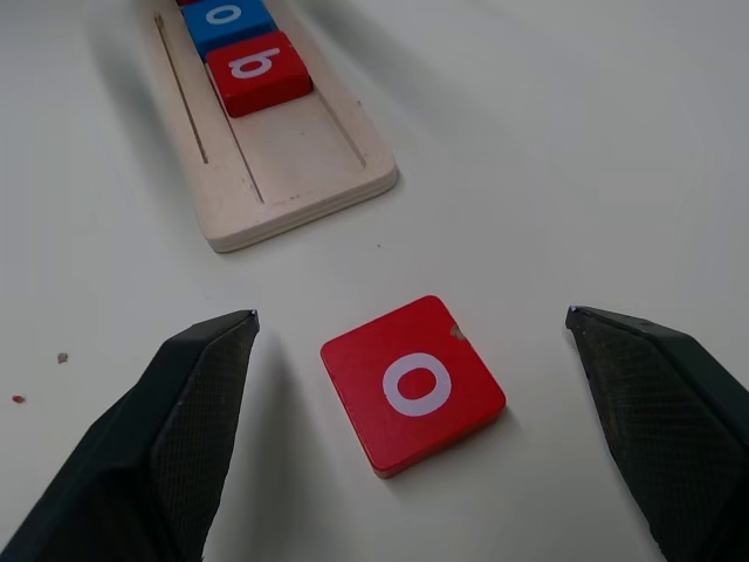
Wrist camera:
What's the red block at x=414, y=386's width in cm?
3.2
